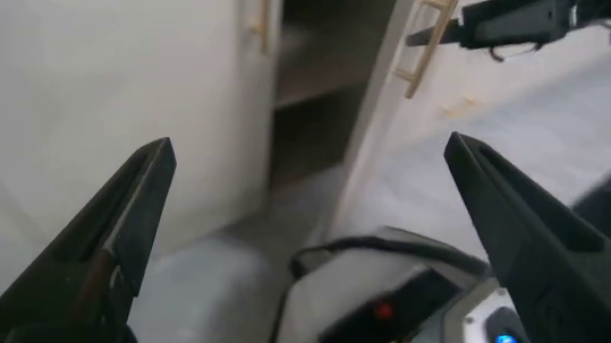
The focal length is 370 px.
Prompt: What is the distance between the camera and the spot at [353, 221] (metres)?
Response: I'd estimate 1.012 m.

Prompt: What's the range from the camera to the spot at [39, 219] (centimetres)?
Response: The spot at [39, 219] sits about 50.0 cm away.

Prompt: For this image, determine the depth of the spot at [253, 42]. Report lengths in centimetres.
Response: It's about 49.4 cm away.

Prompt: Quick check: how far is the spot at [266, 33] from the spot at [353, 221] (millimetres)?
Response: Roughly 643 mm.

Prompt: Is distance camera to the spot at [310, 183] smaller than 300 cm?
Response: yes

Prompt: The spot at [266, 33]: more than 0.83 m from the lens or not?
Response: no

